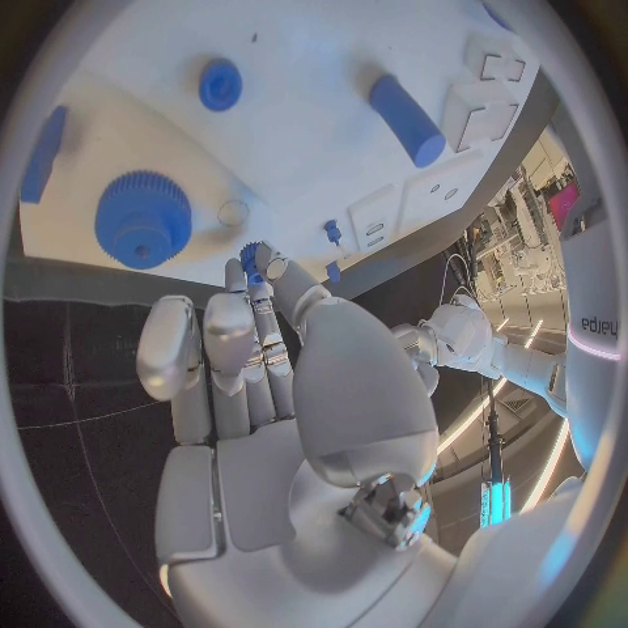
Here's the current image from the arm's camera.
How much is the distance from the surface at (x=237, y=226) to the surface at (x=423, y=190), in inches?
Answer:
7.6
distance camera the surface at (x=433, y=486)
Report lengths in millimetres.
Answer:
2052
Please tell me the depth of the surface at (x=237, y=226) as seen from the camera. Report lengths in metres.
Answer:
0.123
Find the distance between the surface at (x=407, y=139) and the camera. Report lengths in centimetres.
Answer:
4.9
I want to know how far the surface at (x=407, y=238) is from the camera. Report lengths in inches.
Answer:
11.5
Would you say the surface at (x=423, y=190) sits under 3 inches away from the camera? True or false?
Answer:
False.
